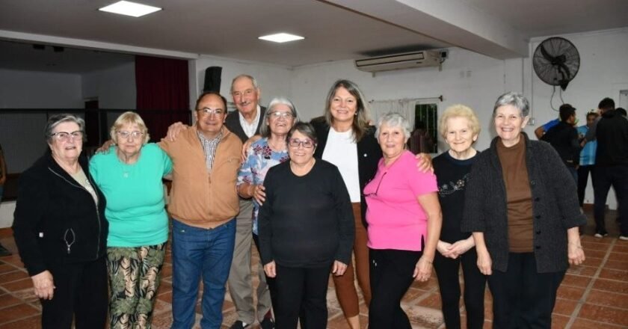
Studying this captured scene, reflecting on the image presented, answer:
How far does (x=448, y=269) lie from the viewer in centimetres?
239

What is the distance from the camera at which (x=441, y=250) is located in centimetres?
233

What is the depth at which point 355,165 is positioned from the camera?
257 centimetres

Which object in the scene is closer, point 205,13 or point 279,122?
point 279,122

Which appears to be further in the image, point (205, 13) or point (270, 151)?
point (205, 13)

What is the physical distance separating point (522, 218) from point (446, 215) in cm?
35

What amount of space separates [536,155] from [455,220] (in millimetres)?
475

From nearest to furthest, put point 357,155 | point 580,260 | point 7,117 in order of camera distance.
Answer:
point 580,260
point 357,155
point 7,117

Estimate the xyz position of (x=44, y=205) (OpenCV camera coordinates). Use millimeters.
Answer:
(-1165, 176, 2070)

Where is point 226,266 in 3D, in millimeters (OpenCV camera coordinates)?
(-515, 599, 2809)

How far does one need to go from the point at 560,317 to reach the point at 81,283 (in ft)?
10.1

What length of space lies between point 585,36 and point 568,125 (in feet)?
9.19

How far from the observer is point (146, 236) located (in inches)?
95.3

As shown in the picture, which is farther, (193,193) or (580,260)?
(193,193)

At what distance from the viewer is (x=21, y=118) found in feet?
31.0

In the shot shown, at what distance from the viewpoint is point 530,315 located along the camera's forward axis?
220cm

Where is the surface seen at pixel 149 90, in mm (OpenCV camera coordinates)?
(-3491, -1575, 10141)

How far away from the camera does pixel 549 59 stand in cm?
751

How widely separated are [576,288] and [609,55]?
518 cm

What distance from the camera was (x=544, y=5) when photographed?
598 cm

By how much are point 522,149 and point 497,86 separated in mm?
6985

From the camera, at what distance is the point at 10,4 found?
5.45 meters

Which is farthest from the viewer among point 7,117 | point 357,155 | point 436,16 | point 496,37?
point 7,117
